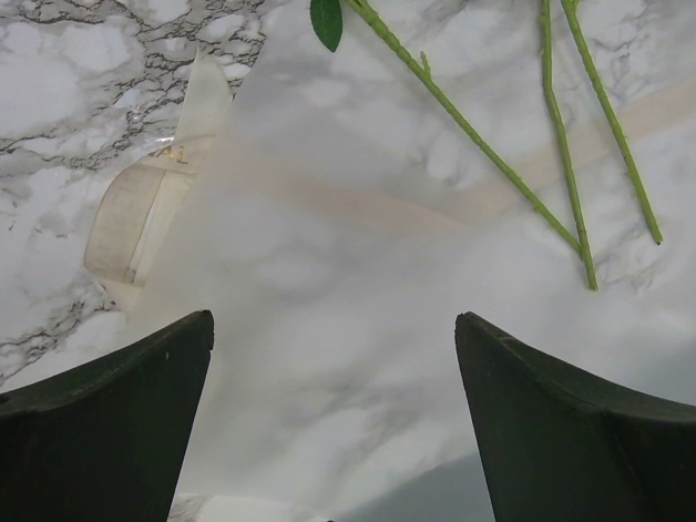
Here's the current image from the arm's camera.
Query: Of the spot at (413, 477) and the spot at (266, 51), is the latter farther from the camera? Answer yes or no.
Result: no
Query: Estimate how far from the lens the spot at (406, 346) is. (in centimetres)
Result: about 30.3 cm
Query: Where along the depth axis is the spot at (1, 237), counting from the camera (centimetres)?
Result: about 24.6 cm
Query: Is the spot at (439, 362) more distant from the camera than 15 cm? Answer yes or no.
Result: yes
Query: Kindly provide the distance between the spot at (413, 477) and the spot at (645, 102). (in centimetres)
Result: about 31.5 cm
Query: How far is the spot at (503, 85) from me, looking through this camera (centimetres)?
Result: about 27.0 cm
